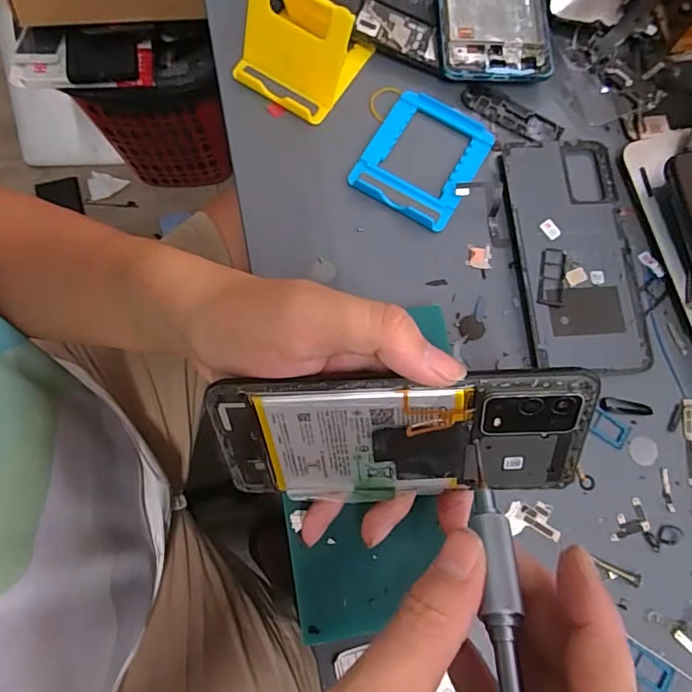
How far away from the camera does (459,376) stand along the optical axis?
0.192 metres

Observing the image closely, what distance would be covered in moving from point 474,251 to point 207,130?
753mm

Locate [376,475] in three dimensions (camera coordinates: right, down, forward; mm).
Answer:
(15, 61, 235)

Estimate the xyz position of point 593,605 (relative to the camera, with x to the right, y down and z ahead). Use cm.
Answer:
(7.6, 8.0, 15.1)

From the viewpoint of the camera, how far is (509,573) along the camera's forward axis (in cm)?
17.3

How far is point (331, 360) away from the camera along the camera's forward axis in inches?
8.22

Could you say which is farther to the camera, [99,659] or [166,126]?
[166,126]

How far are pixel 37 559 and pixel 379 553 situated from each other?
0.630 feet

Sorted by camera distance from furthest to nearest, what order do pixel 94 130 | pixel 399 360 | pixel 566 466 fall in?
pixel 94 130 → pixel 566 466 → pixel 399 360

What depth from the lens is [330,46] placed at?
305 mm

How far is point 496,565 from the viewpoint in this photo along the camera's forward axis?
17.5cm

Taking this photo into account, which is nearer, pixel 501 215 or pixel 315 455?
pixel 315 455

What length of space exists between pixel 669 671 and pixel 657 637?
0.016m

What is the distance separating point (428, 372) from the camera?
0.192 meters

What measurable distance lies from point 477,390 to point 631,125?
0.260 m

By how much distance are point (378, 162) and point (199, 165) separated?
0.798 meters

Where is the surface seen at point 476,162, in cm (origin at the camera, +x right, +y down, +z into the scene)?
(8.8, -12.3, 33.1)

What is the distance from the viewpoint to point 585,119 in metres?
0.342

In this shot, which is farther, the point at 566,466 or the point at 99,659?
the point at 99,659

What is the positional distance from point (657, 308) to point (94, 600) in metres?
0.413

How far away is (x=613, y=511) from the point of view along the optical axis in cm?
28.6

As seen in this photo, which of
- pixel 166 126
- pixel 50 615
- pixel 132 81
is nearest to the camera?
pixel 50 615

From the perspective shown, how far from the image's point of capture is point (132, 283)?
0.250m
